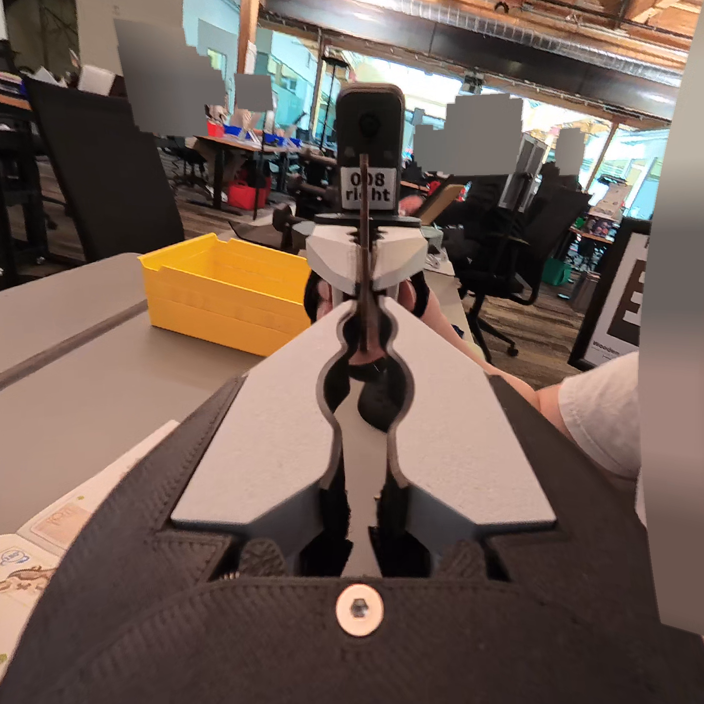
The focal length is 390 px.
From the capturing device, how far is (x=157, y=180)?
114.4 centimetres

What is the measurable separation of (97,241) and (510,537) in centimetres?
103.8

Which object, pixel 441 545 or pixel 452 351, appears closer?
pixel 441 545

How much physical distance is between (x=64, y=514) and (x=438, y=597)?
14.28 inches

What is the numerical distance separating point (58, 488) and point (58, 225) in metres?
3.284

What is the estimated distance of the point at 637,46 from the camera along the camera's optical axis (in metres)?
4.613

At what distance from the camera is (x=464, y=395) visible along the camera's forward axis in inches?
3.50

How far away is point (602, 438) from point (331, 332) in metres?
0.378

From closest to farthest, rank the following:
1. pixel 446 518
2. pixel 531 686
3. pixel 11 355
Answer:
1. pixel 531 686
2. pixel 446 518
3. pixel 11 355

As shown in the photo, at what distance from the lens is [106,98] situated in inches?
37.21

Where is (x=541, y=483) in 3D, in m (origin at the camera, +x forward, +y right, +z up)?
(0.069, 0.034, -0.023)

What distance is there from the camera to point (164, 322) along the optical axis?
23.08 inches

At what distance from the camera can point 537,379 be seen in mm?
2380

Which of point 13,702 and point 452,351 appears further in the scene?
point 452,351

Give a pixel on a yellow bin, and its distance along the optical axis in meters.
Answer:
(228,289), 0.533 meters

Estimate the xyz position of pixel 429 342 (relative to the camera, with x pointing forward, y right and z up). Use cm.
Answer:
(10.7, 2.2, 0.3)

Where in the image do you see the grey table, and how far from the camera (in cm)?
[56, 375], 45.7 cm

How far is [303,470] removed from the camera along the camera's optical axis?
0.244ft

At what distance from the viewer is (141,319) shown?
1.988 ft
